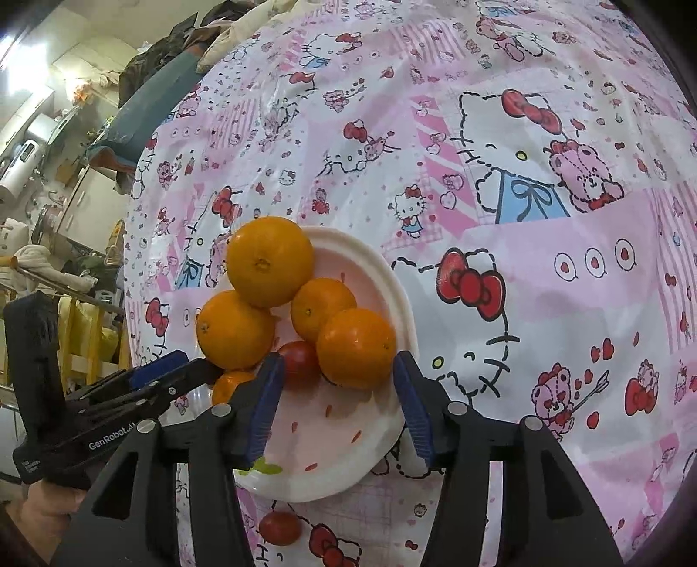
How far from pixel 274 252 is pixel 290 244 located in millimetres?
12

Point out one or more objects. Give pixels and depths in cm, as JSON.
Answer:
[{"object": "small orange", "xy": [355, 348], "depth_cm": 13.0}]

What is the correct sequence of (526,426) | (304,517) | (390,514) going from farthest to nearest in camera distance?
1. (304,517)
2. (390,514)
3. (526,426)

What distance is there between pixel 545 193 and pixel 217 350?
0.805 feet

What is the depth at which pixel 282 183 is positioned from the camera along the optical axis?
0.238 meters

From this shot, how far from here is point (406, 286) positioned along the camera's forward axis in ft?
0.525

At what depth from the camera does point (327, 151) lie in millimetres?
224

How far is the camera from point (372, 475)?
0.134 metres

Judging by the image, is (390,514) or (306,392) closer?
(390,514)

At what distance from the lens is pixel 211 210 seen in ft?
0.953

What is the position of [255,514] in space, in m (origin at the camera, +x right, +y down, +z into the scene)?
(-0.071, 0.193, 0.163)

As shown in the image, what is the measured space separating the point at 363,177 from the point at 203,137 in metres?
0.330

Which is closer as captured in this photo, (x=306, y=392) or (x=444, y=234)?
(x=444, y=234)

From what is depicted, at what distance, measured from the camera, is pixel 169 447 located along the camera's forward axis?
0.198ft

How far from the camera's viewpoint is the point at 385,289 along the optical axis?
6.09 inches

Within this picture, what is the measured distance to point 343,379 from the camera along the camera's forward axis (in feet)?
0.452

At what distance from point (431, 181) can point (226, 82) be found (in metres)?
0.479

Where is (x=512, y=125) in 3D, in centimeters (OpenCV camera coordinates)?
(13.2, -12.4, 14.2)
